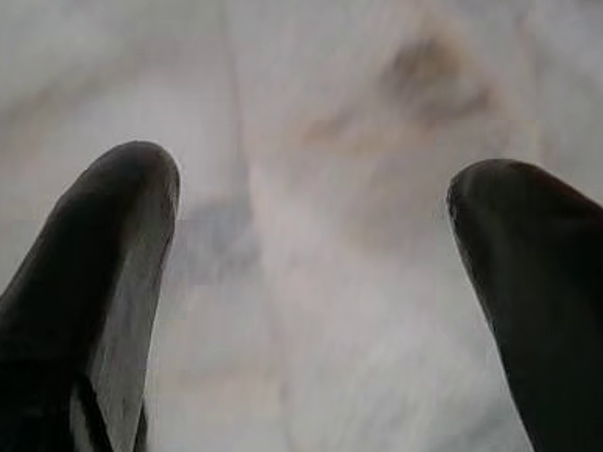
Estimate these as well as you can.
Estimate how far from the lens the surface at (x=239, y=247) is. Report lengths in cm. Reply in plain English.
From where the picture was taken, the surface at (x=239, y=247) is about 67.9 cm away.
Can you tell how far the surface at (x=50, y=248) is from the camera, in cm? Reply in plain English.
From the lens, the surface at (x=50, y=248) is about 7.0 cm away.
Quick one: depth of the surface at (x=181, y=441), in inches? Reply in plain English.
The surface at (x=181, y=441) appears at a camera distance of 26.7 in.
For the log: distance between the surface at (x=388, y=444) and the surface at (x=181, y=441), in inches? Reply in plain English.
In the real scene, the surface at (x=388, y=444) and the surface at (x=181, y=441) are separated by 8.9 in, point to point.
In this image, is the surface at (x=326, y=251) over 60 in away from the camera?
No
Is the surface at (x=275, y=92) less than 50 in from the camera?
Yes
